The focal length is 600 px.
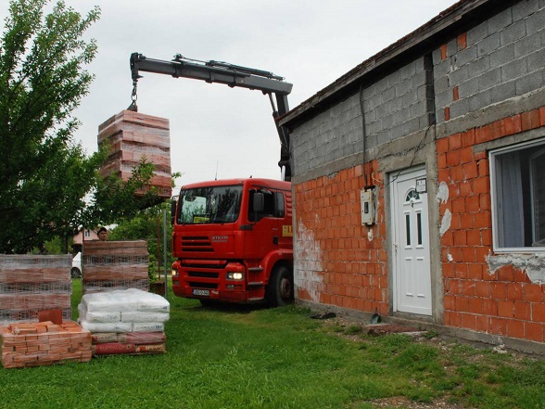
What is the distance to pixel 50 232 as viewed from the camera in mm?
9618

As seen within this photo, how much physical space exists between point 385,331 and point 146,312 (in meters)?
3.28

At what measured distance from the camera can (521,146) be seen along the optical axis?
260 inches

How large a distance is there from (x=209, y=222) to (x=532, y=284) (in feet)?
25.0

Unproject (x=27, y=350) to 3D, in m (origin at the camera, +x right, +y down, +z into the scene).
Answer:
(-2.91, 1.73, 7.06)

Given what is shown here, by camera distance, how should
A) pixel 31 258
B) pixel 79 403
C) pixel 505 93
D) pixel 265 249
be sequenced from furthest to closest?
1. pixel 265 249
2. pixel 31 258
3. pixel 505 93
4. pixel 79 403

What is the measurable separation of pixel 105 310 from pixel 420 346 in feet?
13.2

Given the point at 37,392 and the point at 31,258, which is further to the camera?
the point at 31,258

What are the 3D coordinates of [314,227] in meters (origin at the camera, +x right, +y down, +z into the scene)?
(0.82, 0.45, 11.56)

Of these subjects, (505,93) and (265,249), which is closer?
(505,93)

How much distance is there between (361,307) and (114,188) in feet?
15.2

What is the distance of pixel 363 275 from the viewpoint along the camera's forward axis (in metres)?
9.75

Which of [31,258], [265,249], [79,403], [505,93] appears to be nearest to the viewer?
[79,403]

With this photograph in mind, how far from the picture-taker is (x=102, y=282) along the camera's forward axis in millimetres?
9500

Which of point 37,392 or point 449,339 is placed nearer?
point 37,392

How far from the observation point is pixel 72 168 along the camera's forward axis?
9.65 metres

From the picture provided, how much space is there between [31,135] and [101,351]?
3.82 meters

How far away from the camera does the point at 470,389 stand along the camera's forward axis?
545cm

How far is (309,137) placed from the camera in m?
11.9

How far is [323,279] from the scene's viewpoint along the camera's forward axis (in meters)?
11.2

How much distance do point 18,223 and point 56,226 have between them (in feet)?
1.99

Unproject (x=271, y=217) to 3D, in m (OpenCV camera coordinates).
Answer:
(-0.03, 0.28, 12.88)

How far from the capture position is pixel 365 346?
7676 millimetres
